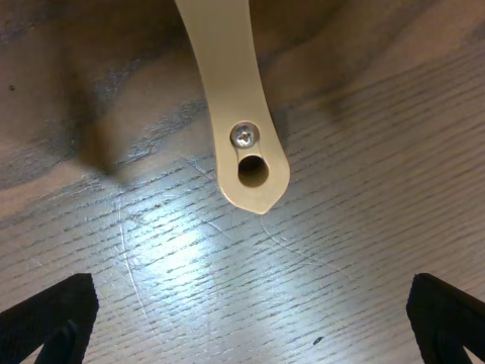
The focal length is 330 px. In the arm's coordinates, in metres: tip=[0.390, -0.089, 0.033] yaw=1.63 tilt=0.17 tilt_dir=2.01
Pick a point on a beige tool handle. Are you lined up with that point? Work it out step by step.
Beige tool handle: pixel (254, 173)
Spot straight below the gripper: (232, 227)
Offset right in the image ≈ 0.007 m
Offset up in the image ≈ 0.028 m
Image right, in the arm's axes = (cos(yaw), sin(yaw)) = (cos(1.63), sin(1.63)) = (-0.059, 0.998)
Image up, in the arm's axes = (-sin(yaw), cos(yaw)) = (-0.998, -0.059)
Move = offset right × image right + offset up × image up = 0.007 × (-0.059, 0.998) + 0.028 × (-0.998, -0.059) = (-0.028, 0.005) m
Goal = tip + move = (0.390, -0.089) + (-0.028, 0.005) = (0.362, -0.084) m
Length of the move = √((-0.028)² + 0.005²) = 0.028 m
Lined up (within 0.02 m)? 0.028 ≥ 0.02, so no
